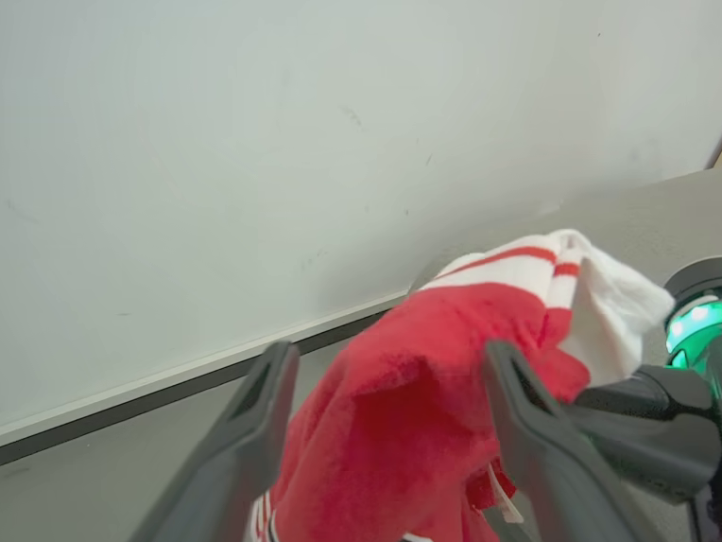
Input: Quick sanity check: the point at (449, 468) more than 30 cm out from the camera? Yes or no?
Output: no
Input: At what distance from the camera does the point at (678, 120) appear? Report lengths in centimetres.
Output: ~122.9 cm
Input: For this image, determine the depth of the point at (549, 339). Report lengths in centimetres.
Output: ~11.8 cm
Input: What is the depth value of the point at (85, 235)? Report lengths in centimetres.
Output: ~56.8 cm
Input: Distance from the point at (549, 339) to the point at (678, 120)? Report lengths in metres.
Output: ~1.436 m
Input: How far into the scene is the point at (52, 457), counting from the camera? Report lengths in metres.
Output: ~0.663 m
